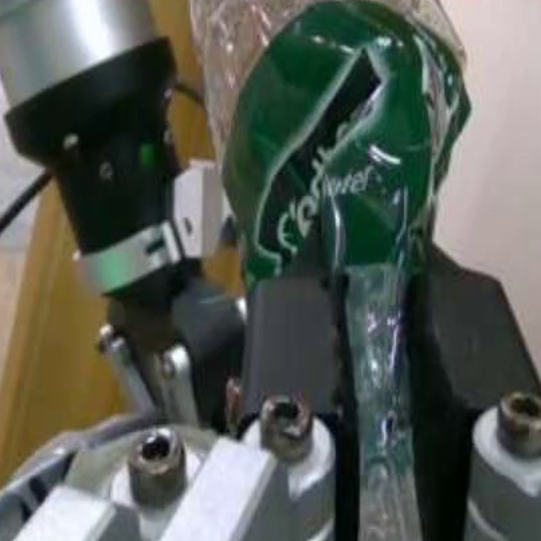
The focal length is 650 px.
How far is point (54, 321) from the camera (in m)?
0.484
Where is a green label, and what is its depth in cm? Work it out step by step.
Position in the image: (355, 105)
Edges: (235, 116), (438, 182)
Apparent size = sqrt((438 - 235)**2 + (182 - 116)**2) = 213 px
Real size ~ 3.8 cm
Distance = focal length * real size / apparent size = 650 * 3.8 / 213 = 11.6 cm
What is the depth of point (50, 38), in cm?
20.4
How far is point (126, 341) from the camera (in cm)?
26.3
